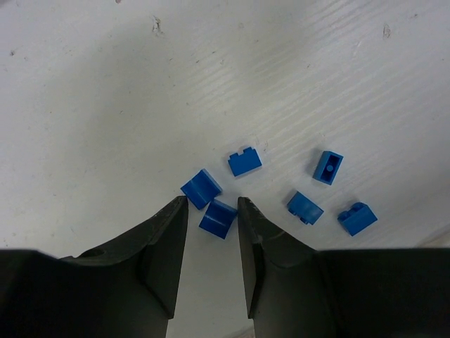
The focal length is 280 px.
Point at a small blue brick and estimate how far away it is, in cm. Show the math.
Pixel: (202, 188)
Endpoints: (189, 199), (213, 179)
Span in pixels = sqrt((213 - 189)^2 + (199 - 179)^2) = 31 px
Real span ≈ 1.8 cm
Distance from the camera = focal length * real span / span in pixels = 280 * 1.8 / 31 = 16.3 cm
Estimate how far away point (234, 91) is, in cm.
14.9
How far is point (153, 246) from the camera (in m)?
0.083
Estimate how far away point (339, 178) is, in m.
0.148
